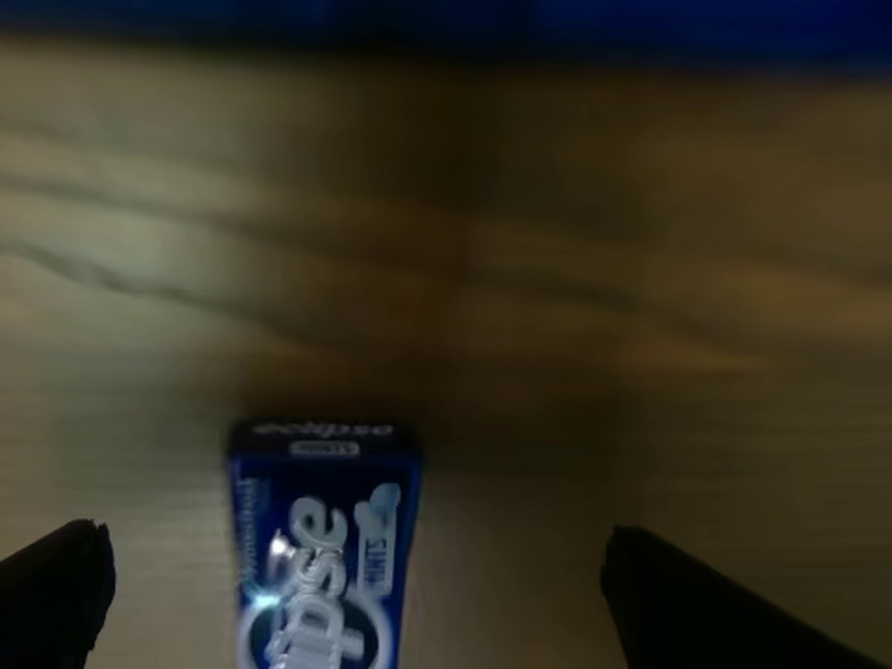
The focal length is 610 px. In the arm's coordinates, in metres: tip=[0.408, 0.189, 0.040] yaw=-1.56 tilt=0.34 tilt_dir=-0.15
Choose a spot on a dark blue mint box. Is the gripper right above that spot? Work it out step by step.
Dark blue mint box: at (324, 472)
Spot straight below the gripper: (360, 460)
Gap right in the image ≈ -0.007 m
Gap up in the image ≈ -0.002 m
Image right, in the arm's axes = (cos(yaw), sin(yaw)) = (cos(-1.56), sin(-1.56)) = (0.011, -1.000)
Image up, in the arm's axes = (-sin(yaw), cos(yaw)) = (1.000, 0.011)
Move = gap right * image right + gap up * image up = -0.007 * (0.011, -1.000) + (-0.002) * (1.000, 0.011) = (-0.002, 0.007) m
Goal = tip + move = (0.408, 0.189) + (-0.002, 0.007) = (0.406, 0.196) m
Length of the move = sqrt((-0.002)^2 + 0.007^2) = 0.007 m
Lined up (within 0.02 m)? 0.007 < 0.02, so yes
